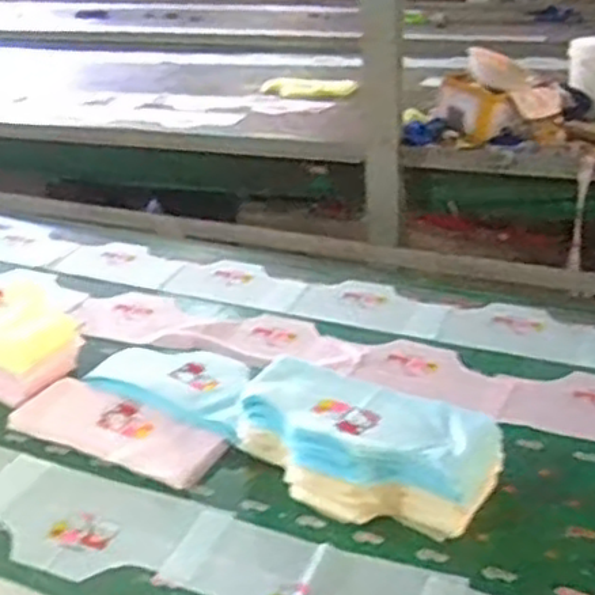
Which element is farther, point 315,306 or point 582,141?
point 582,141

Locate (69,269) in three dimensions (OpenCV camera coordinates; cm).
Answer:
(-47.9, -5.9, 172.9)

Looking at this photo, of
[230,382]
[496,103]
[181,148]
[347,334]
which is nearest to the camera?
[230,382]

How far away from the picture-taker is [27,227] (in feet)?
6.38

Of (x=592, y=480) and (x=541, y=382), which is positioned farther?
(x=541, y=382)

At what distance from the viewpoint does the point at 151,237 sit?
193.8 centimetres

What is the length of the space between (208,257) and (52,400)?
2.093 feet

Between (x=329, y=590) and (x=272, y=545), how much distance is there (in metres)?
0.09

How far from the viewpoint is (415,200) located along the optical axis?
2300 millimetres

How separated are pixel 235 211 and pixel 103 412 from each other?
1.59 metres

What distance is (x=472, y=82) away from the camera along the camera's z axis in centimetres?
219.6

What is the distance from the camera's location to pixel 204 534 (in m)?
1.01

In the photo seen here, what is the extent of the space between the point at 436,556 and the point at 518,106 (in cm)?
152.0

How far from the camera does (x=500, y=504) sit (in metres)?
1.05

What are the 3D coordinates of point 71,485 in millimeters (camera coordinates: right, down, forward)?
(-300, 250, 1097)

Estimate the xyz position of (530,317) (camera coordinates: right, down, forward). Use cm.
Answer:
(41.6, 3.5, 150.3)

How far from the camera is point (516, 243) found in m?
2.27

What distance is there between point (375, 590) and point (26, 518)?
0.45 metres

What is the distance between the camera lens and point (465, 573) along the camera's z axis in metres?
0.96

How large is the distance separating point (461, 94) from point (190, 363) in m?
1.27

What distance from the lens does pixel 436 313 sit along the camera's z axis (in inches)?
59.78

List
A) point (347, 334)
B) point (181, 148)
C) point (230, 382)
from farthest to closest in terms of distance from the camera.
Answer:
point (181, 148), point (347, 334), point (230, 382)

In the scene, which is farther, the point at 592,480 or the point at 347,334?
the point at 347,334
